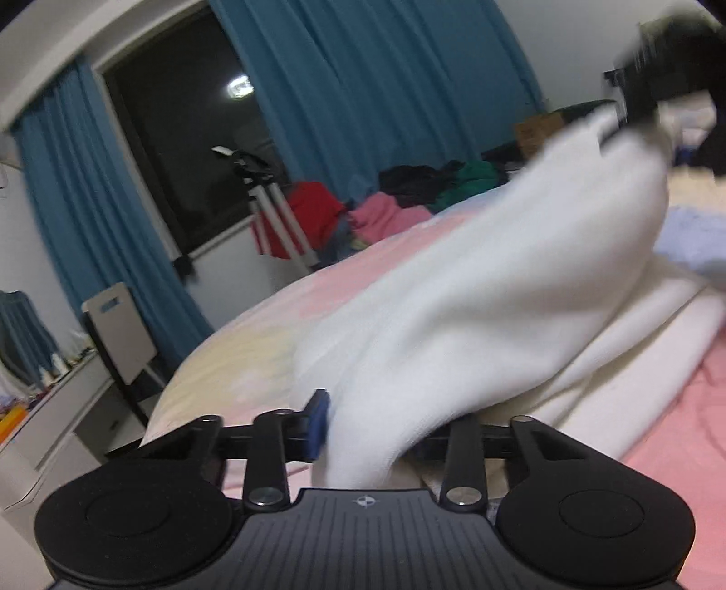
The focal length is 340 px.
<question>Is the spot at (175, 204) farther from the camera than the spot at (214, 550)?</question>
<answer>Yep</answer>
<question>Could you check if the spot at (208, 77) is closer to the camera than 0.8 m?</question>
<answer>Nope</answer>
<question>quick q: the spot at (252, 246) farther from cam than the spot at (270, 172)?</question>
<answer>Yep</answer>
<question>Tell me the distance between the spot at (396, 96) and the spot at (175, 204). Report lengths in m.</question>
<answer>1.37 m</answer>
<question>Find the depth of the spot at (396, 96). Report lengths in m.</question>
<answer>1.54 m</answer>
